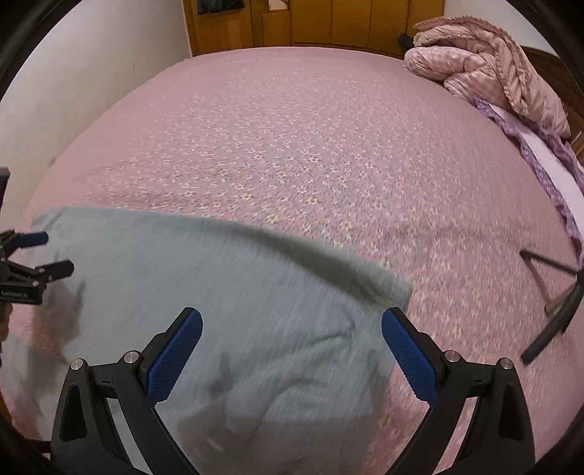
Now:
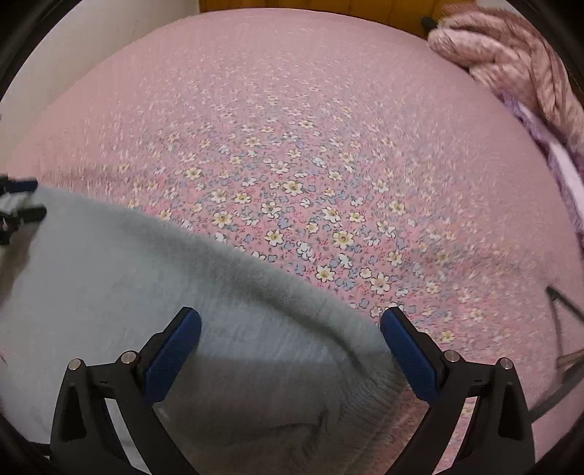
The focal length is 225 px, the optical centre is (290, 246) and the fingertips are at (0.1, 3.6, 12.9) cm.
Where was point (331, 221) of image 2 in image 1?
[337, 216]
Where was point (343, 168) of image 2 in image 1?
[341, 186]
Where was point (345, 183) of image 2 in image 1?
[343, 195]
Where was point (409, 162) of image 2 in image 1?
[385, 176]
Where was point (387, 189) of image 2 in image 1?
[370, 195]
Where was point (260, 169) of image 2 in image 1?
[289, 191]
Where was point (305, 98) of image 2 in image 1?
[309, 140]
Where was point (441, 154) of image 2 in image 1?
[409, 166]
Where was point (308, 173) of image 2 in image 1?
[319, 191]
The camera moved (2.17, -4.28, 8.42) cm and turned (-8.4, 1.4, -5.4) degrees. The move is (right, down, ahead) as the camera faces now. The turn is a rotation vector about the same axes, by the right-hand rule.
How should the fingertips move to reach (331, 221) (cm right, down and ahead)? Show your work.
Same point in image 1: (337, 216)
Lens distortion: small
With the camera's turn undone = (337, 216) rotated by (8.4, -1.4, 5.4) degrees = (337, 186)
Parallax in y = 186 - 221 = -35 px
Pixels from centre = 186 - 246 = -60 px
Depth = (focal length × move down - pixels from centre × move ahead) / parallax = (225 × (-4.28) - (-60) × 8.42) / (-35) = (-963 - (-505.2)) / (-35) = -457.8 / (-35) = 13.1 cm
Right of the camera = (x - centre x) × depth / focal length = (331 - 290) × 13.1 / 225 = 2.4 cm
Down from the camera = (y - centre y) × depth / focal length = (221 - 246) × 13.1 / 225 = -1.5 cm
From the fingertips = (right, down, depth) - fingertips = (2.4, -1.5, 13.1) - (0.1, 3.6, 12.9) = (2.3, -5.1, 0.2) cm
Is that point where the fingertips would close? no
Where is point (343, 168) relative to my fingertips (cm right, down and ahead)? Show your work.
Same point in image 1: (341, 186)
Lens distortion: too large to triangulate
Depth by eye ≈ 15.3 cm
Right of the camera ≈ 3.8 cm
Down from the camera ≈ -5.7 cm
From the fingertips = (right, down, depth) - fingertips = (3.8, -5.7, 15.3) - (0.1, 3.6, 12.9) = (3.7, -9.3, 2.4) cm
Is that point where the fingertips would close? no
